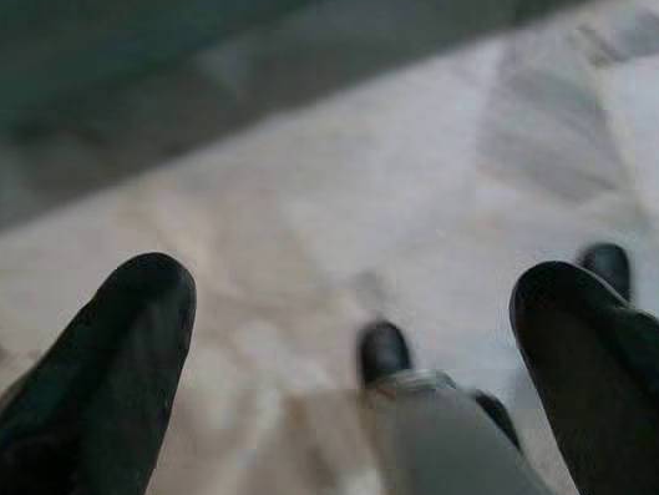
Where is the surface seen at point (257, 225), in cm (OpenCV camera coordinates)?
(-9.5, -2.9, 66.9)

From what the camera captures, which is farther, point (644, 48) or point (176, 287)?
point (644, 48)

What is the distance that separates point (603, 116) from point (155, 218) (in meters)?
0.610

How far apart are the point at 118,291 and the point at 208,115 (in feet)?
2.211

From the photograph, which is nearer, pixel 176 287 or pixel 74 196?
pixel 176 287

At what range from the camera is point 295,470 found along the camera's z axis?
2.179 feet

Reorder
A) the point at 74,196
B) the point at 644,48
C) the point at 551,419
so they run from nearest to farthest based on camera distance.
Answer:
the point at 551,419 < the point at 644,48 < the point at 74,196

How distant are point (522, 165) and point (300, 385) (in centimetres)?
40.4

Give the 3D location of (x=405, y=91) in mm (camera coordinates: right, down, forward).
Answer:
(99, -202, 662)

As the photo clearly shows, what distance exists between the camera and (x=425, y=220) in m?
0.656

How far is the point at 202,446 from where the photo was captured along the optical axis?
2.198 ft

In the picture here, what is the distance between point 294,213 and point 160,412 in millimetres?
585

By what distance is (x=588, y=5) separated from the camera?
2.138 feet

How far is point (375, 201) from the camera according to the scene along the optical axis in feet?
2.161

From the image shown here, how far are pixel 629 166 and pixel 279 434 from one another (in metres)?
0.566

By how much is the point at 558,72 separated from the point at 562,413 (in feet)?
2.196

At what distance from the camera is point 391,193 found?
2.158 ft

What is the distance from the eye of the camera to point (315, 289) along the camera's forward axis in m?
0.662

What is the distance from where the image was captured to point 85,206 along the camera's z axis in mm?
783

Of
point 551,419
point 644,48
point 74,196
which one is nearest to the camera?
point 551,419

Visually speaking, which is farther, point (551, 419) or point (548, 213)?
point (548, 213)

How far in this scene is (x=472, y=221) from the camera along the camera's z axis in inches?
25.72

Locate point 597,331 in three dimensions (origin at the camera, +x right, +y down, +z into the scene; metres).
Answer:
(0.040, 0.012, 0.076)
